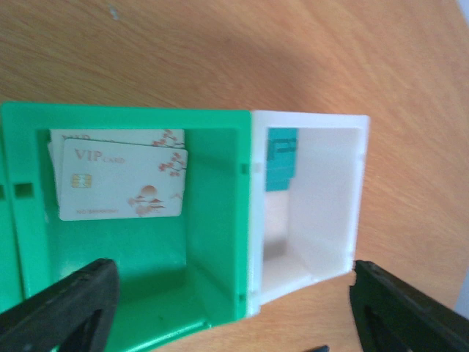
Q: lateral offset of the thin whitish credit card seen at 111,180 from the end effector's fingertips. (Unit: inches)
3.4 in left.
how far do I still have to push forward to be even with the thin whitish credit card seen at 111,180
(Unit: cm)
Around 10.6 cm.
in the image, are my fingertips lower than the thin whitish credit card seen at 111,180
Yes.
